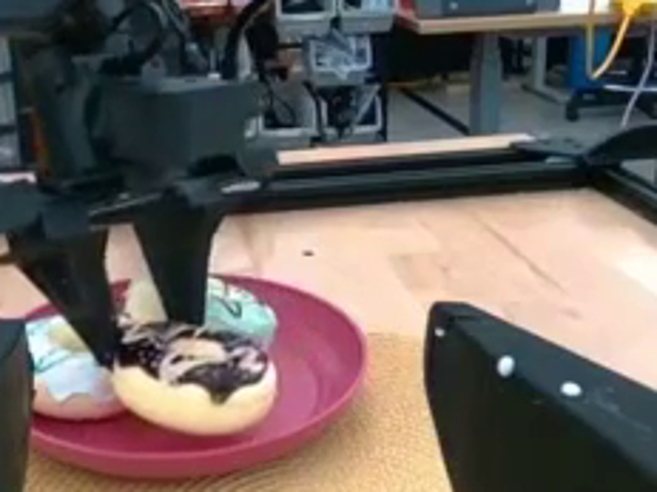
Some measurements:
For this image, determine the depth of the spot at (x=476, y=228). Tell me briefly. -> The depth is 710 mm.
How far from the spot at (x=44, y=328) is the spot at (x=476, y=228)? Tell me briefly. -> 353 mm or so.
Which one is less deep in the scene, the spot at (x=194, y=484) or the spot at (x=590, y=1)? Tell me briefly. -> Going with the spot at (x=194, y=484).
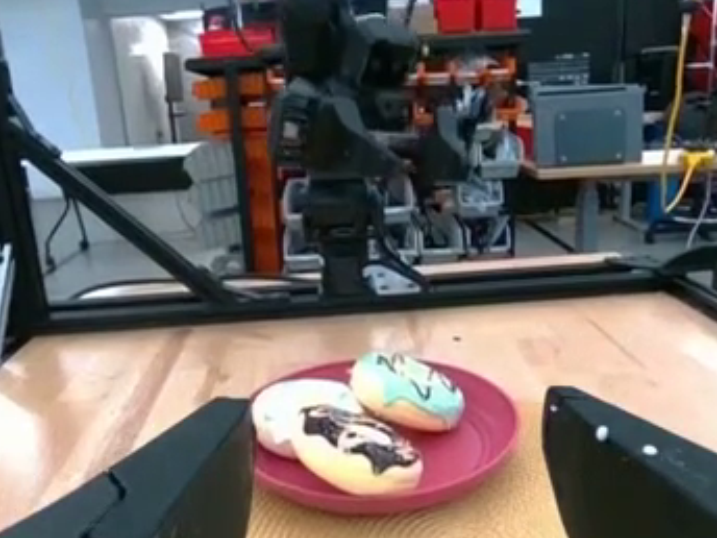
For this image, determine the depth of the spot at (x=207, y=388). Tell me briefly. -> The depth is 570 mm.
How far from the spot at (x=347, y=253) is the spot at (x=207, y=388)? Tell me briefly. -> 235 mm or so.
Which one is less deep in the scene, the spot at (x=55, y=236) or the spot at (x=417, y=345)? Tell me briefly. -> Going with the spot at (x=417, y=345).
